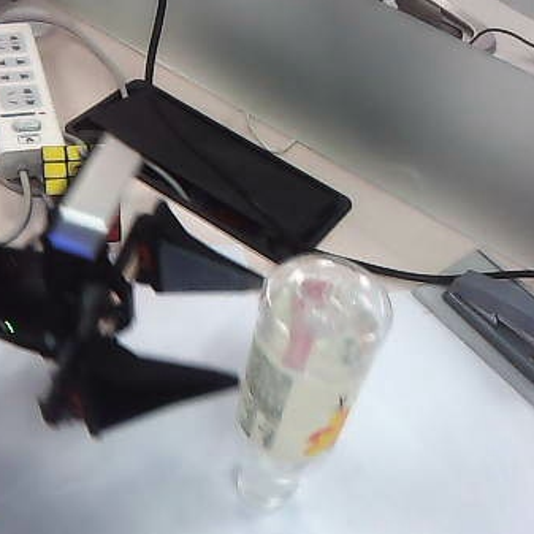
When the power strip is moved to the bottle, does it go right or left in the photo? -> right
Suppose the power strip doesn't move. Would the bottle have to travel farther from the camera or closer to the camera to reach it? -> farther
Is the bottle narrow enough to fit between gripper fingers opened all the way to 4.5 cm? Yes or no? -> no
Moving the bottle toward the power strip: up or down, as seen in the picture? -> up
